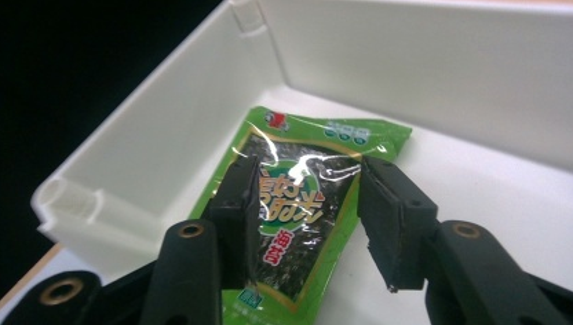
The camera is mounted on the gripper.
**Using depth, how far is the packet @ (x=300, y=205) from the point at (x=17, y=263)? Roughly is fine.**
Roughly 1107 mm.

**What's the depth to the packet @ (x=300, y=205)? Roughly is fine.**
About 173 mm.

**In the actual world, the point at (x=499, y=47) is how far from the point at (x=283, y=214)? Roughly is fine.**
Straight line: 134 mm.

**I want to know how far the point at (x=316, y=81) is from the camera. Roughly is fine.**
About 235 mm from the camera.

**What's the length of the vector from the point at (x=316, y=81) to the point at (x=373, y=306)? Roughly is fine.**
Around 161 mm, point to point.

